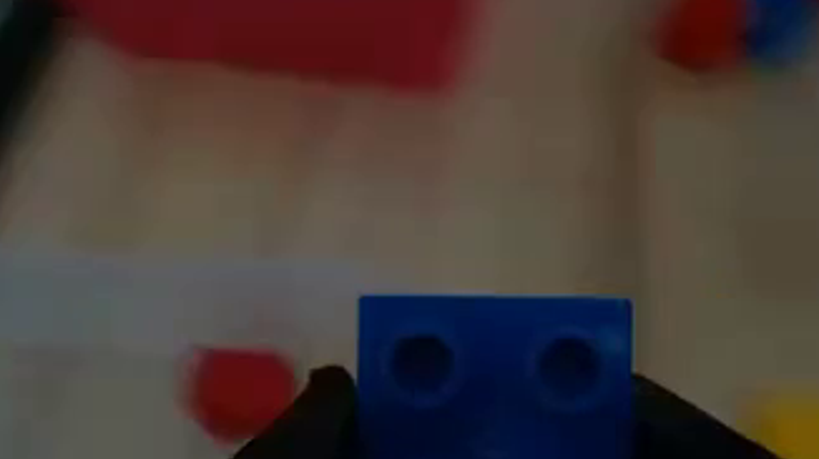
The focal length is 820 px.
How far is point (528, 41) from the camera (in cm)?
34.5
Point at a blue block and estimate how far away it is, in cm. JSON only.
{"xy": [496, 372], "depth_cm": 8.8}
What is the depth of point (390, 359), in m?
0.089
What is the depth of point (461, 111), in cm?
33.1
